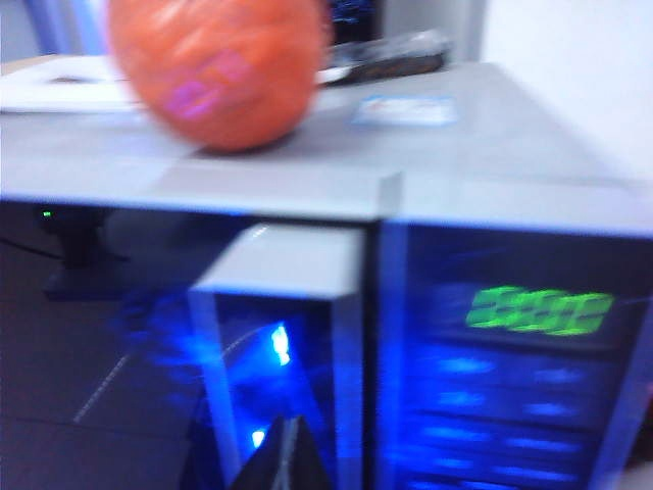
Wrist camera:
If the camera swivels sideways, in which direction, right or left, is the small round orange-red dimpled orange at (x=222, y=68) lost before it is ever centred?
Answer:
right
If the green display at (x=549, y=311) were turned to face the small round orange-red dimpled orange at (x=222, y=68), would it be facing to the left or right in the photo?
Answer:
left
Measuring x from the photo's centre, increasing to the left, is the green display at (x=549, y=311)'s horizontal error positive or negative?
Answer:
negative
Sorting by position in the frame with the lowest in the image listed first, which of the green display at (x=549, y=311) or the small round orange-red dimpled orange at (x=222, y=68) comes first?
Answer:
the green display
